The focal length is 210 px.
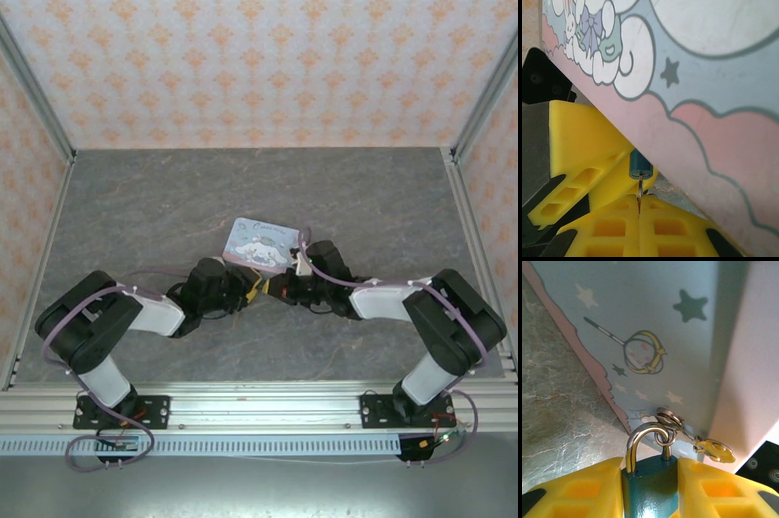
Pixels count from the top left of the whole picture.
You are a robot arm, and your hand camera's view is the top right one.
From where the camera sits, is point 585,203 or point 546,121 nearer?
point 546,121

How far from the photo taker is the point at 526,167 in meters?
0.081

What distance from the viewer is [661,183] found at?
16.6cm

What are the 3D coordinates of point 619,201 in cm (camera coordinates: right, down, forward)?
(-1.2, 2.9, 8.3)

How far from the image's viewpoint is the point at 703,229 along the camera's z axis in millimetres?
65

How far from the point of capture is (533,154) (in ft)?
0.269

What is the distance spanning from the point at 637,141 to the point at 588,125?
37 mm

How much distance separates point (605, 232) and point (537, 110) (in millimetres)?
59

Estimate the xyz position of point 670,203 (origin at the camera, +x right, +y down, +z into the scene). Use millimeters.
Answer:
(15, 57, 160)

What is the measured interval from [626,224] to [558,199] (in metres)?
0.036

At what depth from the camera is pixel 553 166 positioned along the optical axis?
7.5 centimetres

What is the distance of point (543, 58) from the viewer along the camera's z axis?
15.4cm

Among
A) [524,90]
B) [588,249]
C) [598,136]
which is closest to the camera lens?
[588,249]

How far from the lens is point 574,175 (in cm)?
7.9

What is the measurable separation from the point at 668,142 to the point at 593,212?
0.150 feet

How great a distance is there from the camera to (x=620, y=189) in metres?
0.117

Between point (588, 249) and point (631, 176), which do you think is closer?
point (588, 249)
